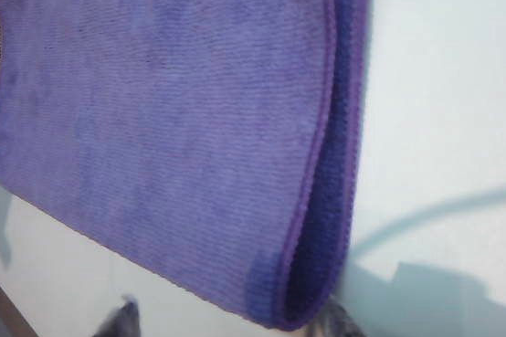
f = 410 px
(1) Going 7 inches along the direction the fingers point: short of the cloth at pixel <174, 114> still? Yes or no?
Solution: no
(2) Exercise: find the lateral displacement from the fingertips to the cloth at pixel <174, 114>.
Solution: Close to 3.8 centimeters left.
